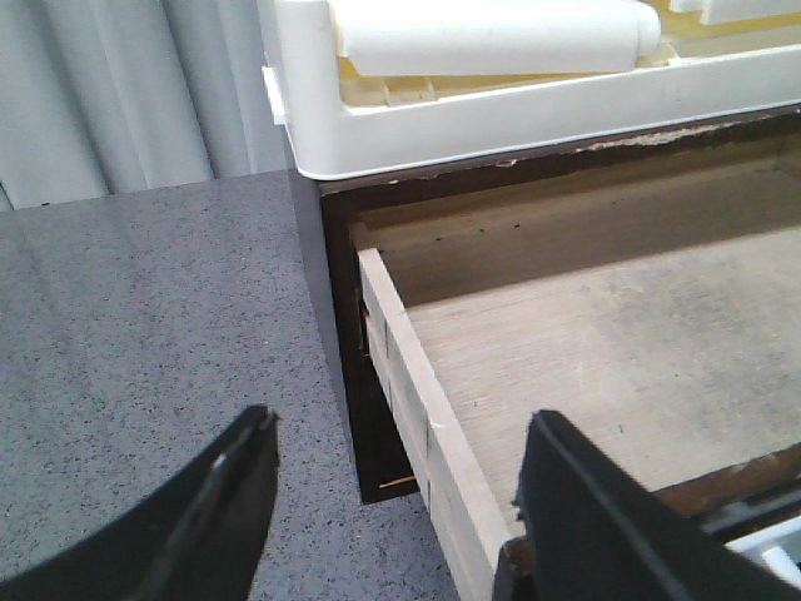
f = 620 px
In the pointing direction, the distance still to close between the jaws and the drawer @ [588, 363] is 161 mm.
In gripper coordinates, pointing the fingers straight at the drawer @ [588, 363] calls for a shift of 91 mm right and 70 mm down.
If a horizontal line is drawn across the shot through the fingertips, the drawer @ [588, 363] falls above it.
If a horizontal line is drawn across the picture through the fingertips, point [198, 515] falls below it.
